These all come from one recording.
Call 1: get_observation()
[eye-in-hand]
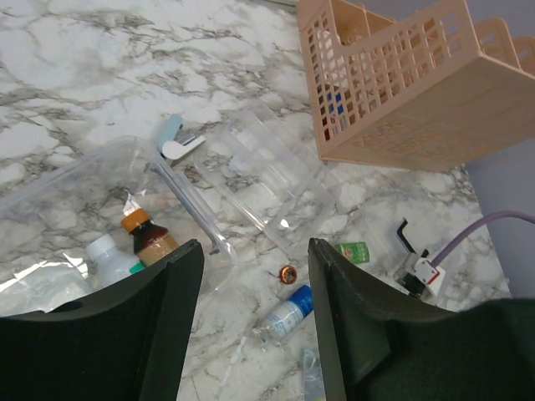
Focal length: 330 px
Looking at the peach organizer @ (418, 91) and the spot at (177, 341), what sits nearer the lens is the spot at (177, 341).
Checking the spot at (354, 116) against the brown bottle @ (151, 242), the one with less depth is the brown bottle @ (151, 242).
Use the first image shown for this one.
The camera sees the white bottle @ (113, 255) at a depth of 33.4 cm.
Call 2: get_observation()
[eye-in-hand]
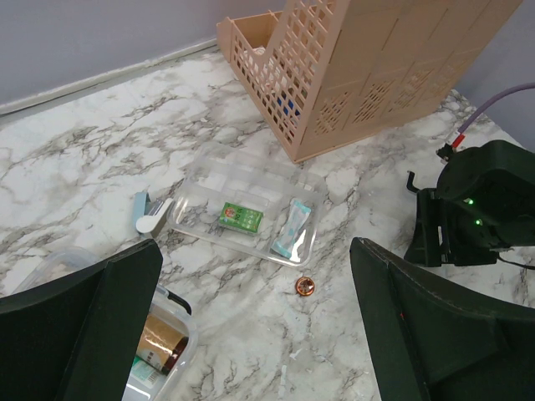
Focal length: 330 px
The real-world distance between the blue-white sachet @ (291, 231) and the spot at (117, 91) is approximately 38.7 cm.
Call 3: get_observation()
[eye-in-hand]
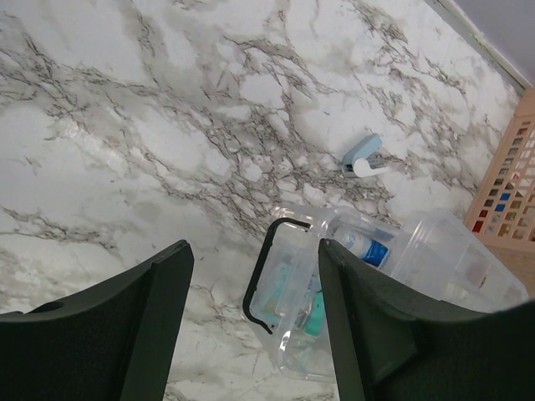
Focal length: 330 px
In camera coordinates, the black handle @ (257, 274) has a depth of 32.9 cm.
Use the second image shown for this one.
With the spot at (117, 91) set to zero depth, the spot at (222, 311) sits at -14.5 cm.
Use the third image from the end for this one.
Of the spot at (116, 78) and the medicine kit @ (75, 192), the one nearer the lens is the medicine kit @ (75, 192).
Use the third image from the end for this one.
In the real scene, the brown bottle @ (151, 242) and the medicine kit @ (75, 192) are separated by 10.8 cm, point to point.
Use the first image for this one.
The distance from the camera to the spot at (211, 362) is 38.9 cm.
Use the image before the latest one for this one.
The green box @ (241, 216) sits 46.1 cm from the camera.
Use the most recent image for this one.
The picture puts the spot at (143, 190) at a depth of 34.5 cm.
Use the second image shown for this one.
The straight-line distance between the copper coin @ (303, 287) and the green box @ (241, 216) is 12.9 cm.
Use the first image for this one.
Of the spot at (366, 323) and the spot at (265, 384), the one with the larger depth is the spot at (265, 384).
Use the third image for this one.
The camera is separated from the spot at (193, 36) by 35.2 cm.
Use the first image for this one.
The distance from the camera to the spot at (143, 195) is 40.1 cm.
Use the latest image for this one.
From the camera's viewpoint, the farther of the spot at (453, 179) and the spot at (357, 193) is the spot at (453, 179).
